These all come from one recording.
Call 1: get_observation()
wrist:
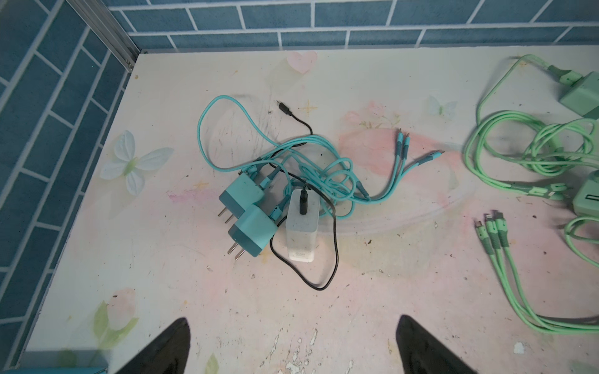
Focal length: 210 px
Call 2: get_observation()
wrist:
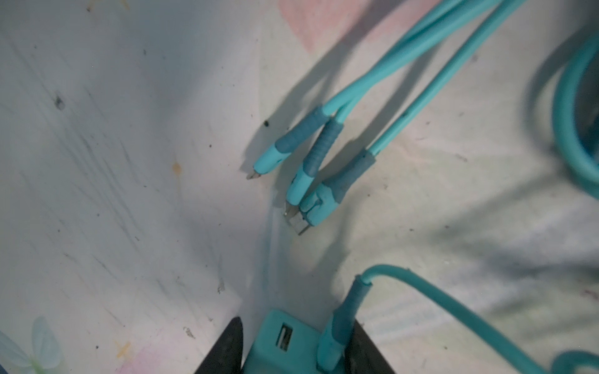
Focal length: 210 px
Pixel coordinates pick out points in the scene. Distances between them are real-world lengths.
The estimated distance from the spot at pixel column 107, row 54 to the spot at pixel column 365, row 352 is 6.1 inches.
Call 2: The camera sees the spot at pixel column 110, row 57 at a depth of 3.7 inches.
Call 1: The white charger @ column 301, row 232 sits 8.0 inches from the camera.
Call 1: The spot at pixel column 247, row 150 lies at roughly 12.6 inches from the camera.
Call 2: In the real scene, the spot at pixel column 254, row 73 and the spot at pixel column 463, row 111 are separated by 2.9 inches, point to point.
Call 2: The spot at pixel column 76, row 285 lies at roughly 5.6 inches from the camera.
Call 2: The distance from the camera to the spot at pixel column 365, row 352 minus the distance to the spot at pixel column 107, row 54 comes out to -0.9 inches.
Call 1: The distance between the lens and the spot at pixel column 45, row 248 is 12.9 inches.
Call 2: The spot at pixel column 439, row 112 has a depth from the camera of 2.7 inches.
